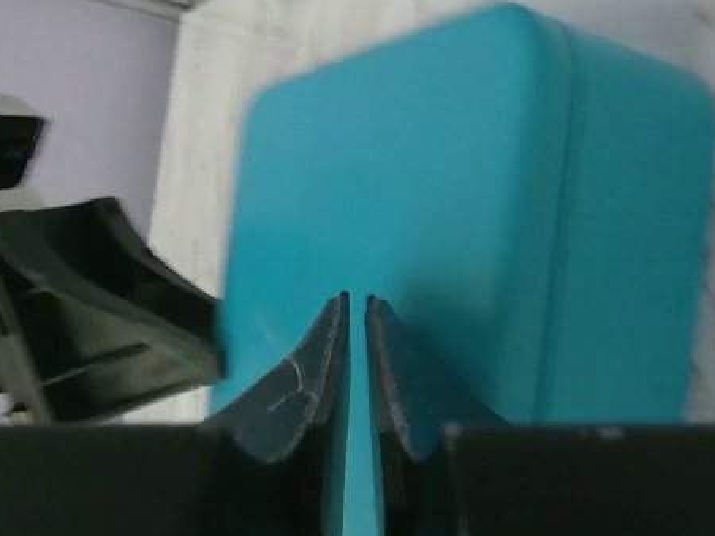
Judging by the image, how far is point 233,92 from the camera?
0.508 meters

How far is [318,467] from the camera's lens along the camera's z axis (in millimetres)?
75

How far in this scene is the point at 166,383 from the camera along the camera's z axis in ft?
0.890

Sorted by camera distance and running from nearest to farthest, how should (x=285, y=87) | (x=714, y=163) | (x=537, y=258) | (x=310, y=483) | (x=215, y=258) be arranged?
(x=310, y=483)
(x=537, y=258)
(x=714, y=163)
(x=285, y=87)
(x=215, y=258)

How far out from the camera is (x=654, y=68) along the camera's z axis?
139 millimetres

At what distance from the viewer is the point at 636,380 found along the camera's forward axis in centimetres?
14.3

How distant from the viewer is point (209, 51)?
0.586m

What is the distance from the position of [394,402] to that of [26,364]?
232mm

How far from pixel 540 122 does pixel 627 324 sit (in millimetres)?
52

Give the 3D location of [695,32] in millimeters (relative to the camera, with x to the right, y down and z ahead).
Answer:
(90, -63, 159)

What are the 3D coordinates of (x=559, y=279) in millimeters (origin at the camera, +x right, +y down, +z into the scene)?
(41, 2, 126)

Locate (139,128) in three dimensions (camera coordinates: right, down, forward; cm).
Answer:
(-26.6, -17.0, 74.8)

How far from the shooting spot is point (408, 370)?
9.9 cm

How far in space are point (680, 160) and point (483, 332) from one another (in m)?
0.067

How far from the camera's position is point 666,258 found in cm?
14.5

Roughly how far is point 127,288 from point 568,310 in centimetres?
24.4

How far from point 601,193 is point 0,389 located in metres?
0.286

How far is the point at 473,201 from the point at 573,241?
0.022m

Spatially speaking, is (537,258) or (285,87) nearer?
(537,258)

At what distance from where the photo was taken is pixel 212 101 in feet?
1.835

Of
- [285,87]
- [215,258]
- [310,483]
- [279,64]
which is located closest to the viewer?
[310,483]

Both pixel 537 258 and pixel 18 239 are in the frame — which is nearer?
pixel 537 258

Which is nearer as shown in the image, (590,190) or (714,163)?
(590,190)
